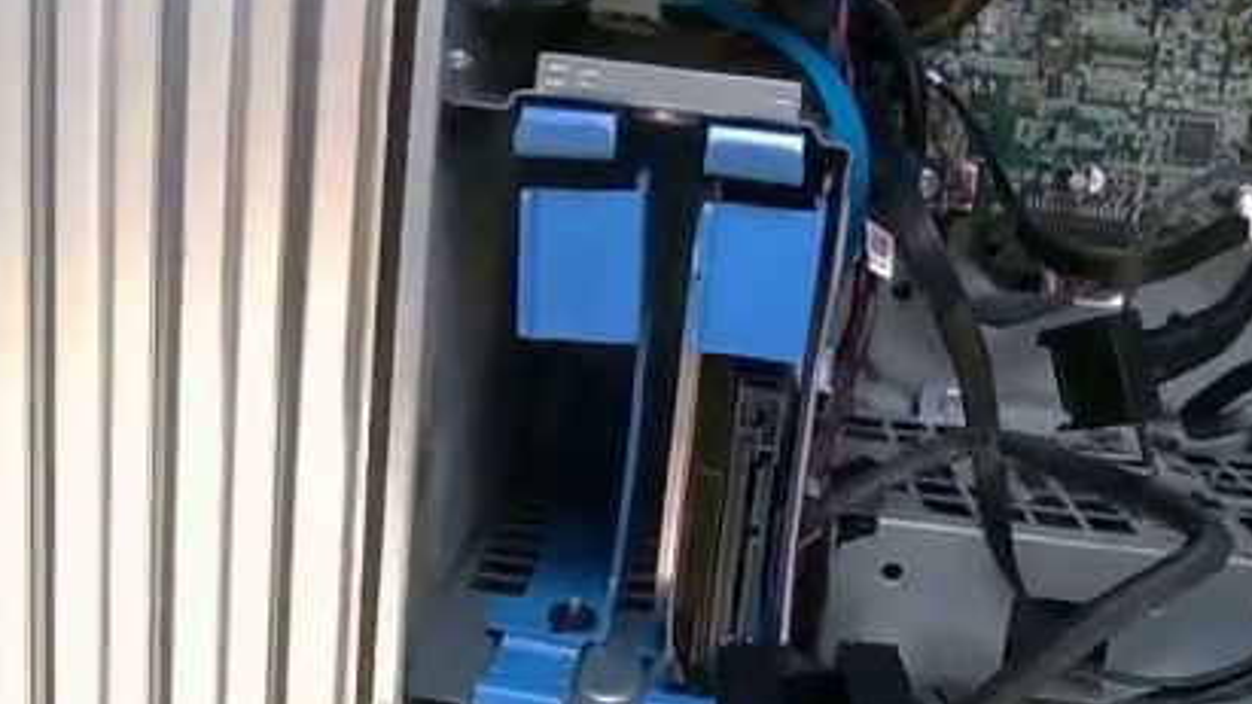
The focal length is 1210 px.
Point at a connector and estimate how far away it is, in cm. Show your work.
Location: (1107, 379)
Edge pixels: (1088, 321), (1116, 424)
Apparent size = √((1116 - 1088)² + (424 - 321)²) = 107 px
Actual size ≈ 1.4 cm
Distance = focal length × actual size / apparent size = 1210 × 1.4 / 107 = 15.8 cm
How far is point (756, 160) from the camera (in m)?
0.198
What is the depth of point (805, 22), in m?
0.255
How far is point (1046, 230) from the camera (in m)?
0.338
